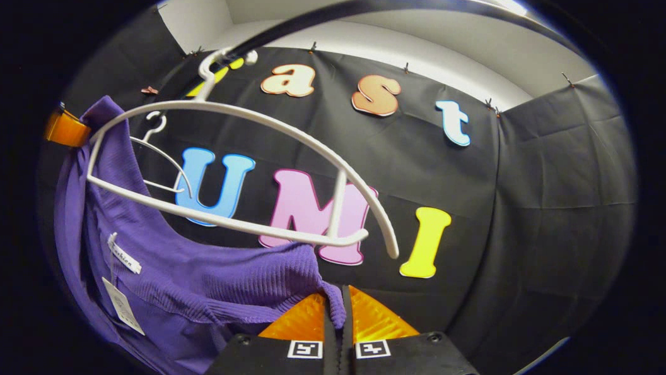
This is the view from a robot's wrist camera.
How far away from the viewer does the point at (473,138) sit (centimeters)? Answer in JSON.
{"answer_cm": 80.8}
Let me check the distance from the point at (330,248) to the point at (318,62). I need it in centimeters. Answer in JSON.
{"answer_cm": 91.5}
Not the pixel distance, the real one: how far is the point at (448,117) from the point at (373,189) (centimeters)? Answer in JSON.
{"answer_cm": 58.8}
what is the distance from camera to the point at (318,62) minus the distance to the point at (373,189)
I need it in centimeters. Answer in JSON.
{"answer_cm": 10.8}
